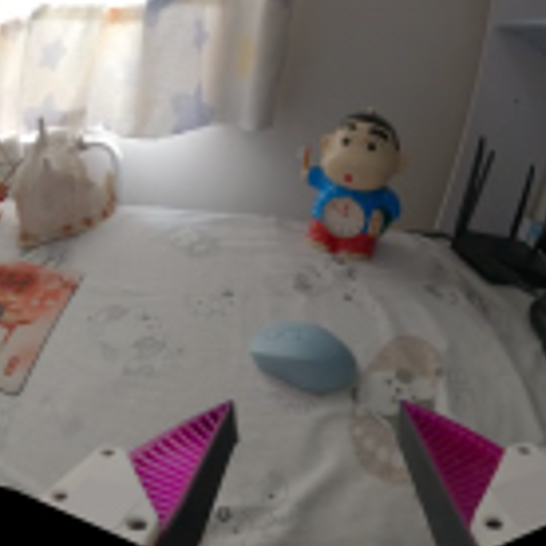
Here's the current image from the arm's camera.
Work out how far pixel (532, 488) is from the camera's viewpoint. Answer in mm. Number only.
59
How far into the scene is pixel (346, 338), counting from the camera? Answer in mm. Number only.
372
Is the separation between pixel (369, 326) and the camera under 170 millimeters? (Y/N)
N.
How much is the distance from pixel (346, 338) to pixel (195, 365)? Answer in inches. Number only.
6.5
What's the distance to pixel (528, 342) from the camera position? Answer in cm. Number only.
38.4
